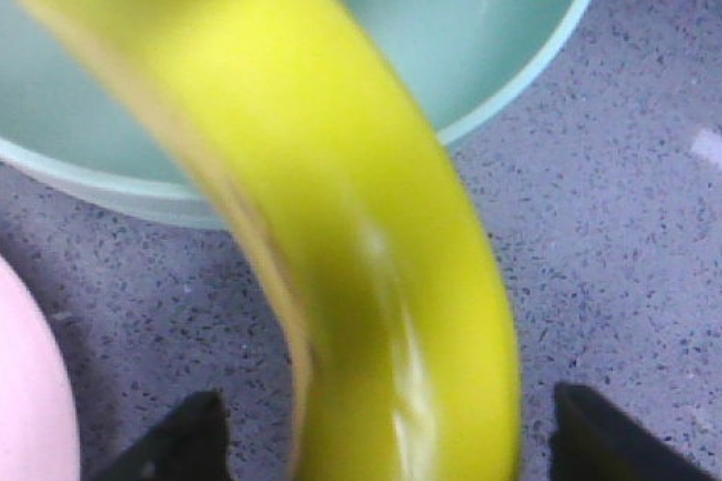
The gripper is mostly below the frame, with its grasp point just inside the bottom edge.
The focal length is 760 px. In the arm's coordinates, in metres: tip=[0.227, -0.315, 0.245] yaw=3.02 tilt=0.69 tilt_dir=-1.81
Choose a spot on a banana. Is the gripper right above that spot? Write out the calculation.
Banana: at (202, 23)
Where the gripper would land: (387, 478)
Gap right in the image ≈ -0.029 m
Gap up in the image ≈ 0.048 m
Image right, in the arm's axes = (cos(yaw), sin(yaw)) = (cos(3.02), sin(3.02)) = (-0.993, 0.121)
Image up, in the arm's axes = (-sin(yaw), cos(yaw)) = (-0.121, -0.993)
Move = gap right × image right + gap up × image up = -0.029 × (-0.993, 0.121) + 0.048 × (-0.121, -0.993) = (0.023, -0.051) m
Target = tip + move = (0.227, -0.315) + (0.023, -0.051) = (0.250, -0.366) m
Length of the move = √(0.023² + (-0.051)²) = 0.056 m
Lined up (within 0.02 m)? 0.056 ≥ 0.02, so no
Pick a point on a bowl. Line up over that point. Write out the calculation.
Bowl: at (469, 8)
Where the gripper would land: (387, 478)
Gap right in the image ≈ 0.032 m
Gap up in the image ≈ 0.148 m
Image right, in the arm's axes = (cos(yaw), sin(yaw)) = (cos(3.02), sin(3.02)) = (-0.993, 0.121)
Image up, in the arm's axes = (-sin(yaw), cos(yaw)) = (-0.121, -0.993)
Move = gap right × image right + gap up × image up = 0.032 × (-0.993, 0.121) + 0.148 × (-0.121, -0.993) = (-0.050, -0.143) m
Target = tip + move = (0.227, -0.315) + (-0.050, -0.143) = (0.177, -0.458) m
Length of the move = √((-0.050)² + (-0.143)²) = 0.151 m
Lined up before moving (within 0.02 m)? 0.151 ≥ 0.02, so no
